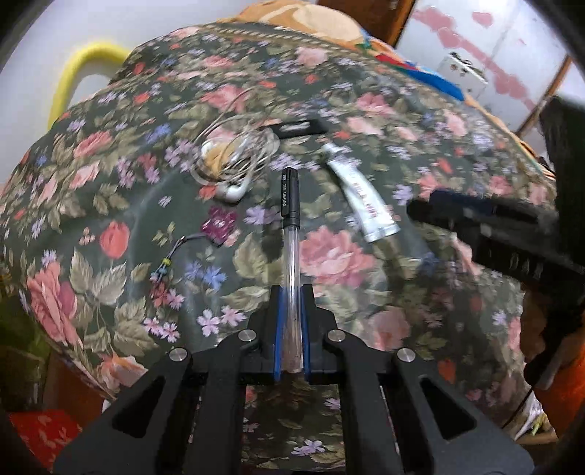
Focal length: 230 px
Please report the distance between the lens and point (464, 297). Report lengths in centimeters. About 16.1 cm.
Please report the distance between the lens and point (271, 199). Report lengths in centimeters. About 17.5 cm.
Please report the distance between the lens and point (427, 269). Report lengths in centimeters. About 16.6 cm.
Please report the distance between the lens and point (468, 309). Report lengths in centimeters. About 15.6 cm.
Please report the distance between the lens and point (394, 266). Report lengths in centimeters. About 16.2 cm.
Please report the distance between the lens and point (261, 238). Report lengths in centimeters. About 15.9 cm.
